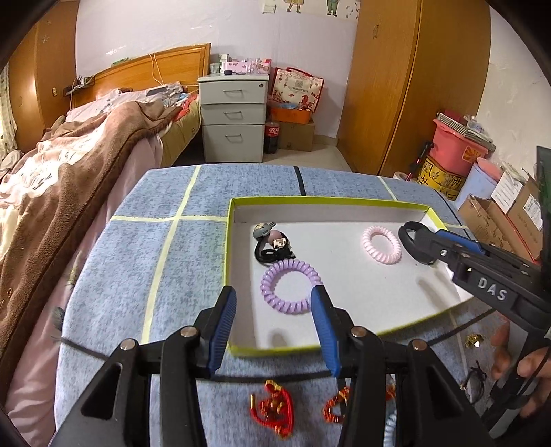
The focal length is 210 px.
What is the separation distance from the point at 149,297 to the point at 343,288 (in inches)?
6.97

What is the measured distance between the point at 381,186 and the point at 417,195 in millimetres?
81

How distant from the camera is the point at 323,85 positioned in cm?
116.9

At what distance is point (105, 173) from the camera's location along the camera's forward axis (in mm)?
408

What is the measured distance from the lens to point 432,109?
651 millimetres

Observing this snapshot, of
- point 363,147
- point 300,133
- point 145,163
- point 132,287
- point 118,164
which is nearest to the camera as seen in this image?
point 132,287

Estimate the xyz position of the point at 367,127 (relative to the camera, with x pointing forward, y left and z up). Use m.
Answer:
(1.037, -0.560, 0.647)

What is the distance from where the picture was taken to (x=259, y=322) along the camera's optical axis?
15.8 cm

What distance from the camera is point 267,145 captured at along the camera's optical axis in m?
1.36

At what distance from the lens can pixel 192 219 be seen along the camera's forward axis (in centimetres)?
23.0

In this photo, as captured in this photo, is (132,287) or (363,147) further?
(363,147)

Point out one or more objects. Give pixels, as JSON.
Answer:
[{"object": "purple spiral hair tie", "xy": [290, 286]}]

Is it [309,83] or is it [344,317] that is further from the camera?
[309,83]

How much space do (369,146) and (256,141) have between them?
2.225 feet

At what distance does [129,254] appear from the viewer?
188mm

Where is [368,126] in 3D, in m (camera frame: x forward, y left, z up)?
(1.015, -0.561, 0.643)

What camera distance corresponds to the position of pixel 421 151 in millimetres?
816

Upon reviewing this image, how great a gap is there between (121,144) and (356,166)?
1.29 metres
